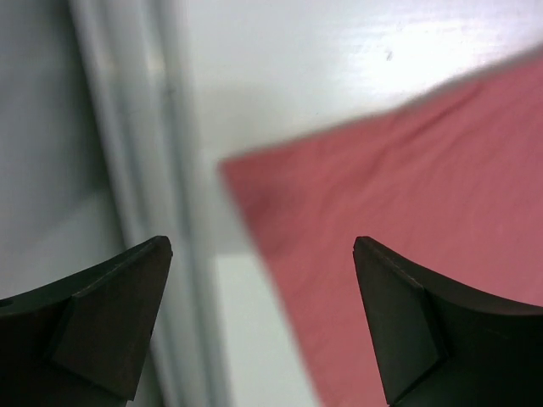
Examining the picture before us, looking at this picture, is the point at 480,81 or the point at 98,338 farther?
the point at 480,81

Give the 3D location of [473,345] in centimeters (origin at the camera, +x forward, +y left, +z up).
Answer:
(6.1, -3.8, -2.5)

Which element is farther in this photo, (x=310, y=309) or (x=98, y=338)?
(x=310, y=309)

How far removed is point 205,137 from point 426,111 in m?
0.128

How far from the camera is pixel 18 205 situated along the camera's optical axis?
200 millimetres

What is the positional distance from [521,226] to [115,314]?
0.243 meters

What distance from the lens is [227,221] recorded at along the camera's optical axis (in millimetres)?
216

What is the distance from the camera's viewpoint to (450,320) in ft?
0.227

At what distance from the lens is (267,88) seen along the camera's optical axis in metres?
0.184

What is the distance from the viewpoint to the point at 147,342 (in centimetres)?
12.6

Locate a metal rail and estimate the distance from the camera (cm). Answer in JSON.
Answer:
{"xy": [127, 153], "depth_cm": 19.9}

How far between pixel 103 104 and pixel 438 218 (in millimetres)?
217

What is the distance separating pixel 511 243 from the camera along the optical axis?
0.728 ft

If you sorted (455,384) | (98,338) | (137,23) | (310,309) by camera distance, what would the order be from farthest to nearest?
(310,309), (137,23), (98,338), (455,384)

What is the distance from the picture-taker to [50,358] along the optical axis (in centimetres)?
7.2

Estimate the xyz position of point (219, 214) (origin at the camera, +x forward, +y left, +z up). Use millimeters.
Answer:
(214, 33, -4)

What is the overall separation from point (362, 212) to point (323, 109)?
7.0 cm

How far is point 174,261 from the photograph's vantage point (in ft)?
0.746
